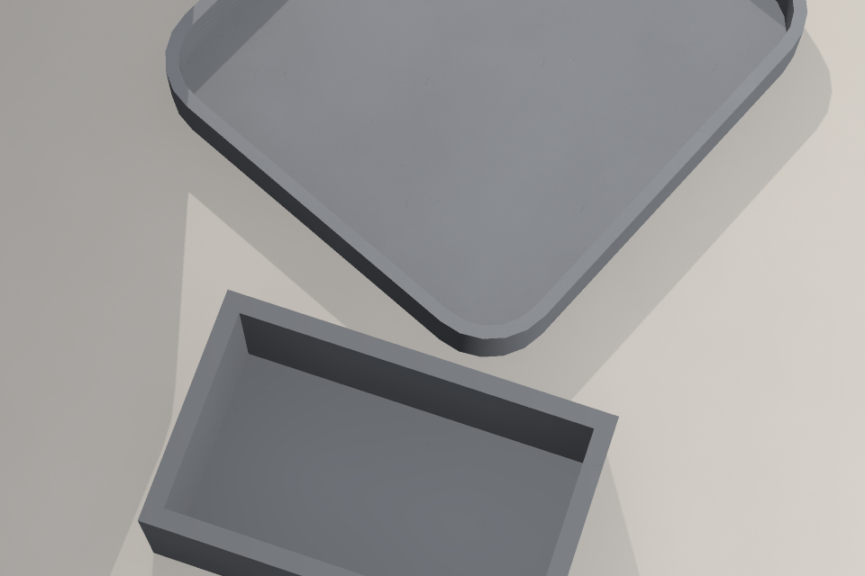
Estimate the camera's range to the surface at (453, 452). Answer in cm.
80.5

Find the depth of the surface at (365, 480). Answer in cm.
80.1

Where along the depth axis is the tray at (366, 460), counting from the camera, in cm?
80.3

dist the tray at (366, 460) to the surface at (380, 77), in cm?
14.9

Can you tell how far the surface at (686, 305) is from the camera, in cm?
82.7

